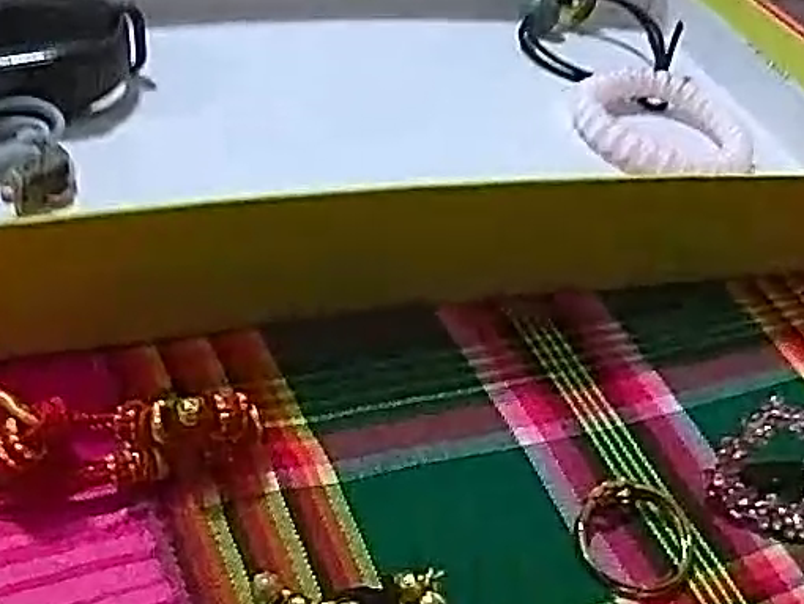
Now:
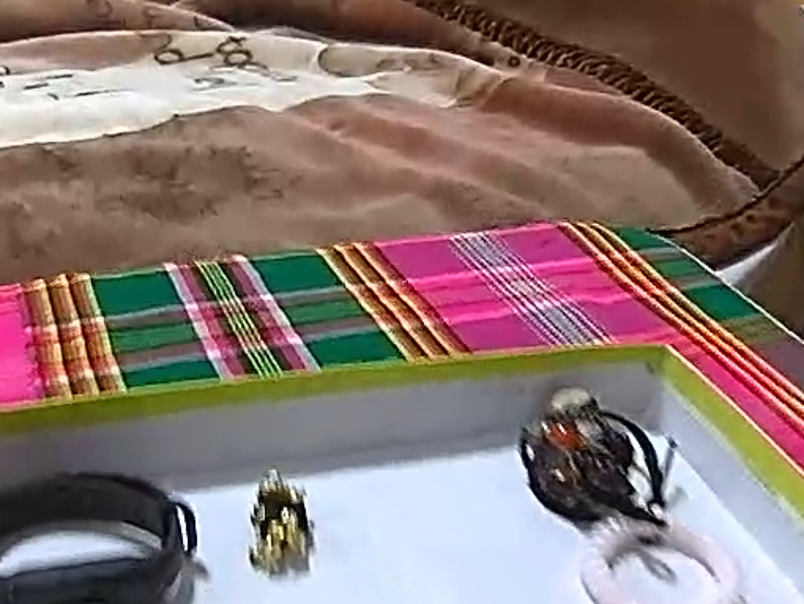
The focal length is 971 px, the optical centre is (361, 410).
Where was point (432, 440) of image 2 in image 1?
[416, 4]
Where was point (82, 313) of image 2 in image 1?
out of view
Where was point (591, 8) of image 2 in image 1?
out of view
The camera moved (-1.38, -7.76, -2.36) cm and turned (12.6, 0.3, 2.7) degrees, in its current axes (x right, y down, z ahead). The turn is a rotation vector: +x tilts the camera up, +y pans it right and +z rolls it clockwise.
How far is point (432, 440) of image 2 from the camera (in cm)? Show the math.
Same point in image 1: (416, 4)
Lens distortion: too large to triangulate
Estimated depth ≈ 34.9 cm
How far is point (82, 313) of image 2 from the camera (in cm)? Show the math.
Same point in image 1: out of view, so can't triangulate
Estimated depth ≈ 40.5 cm
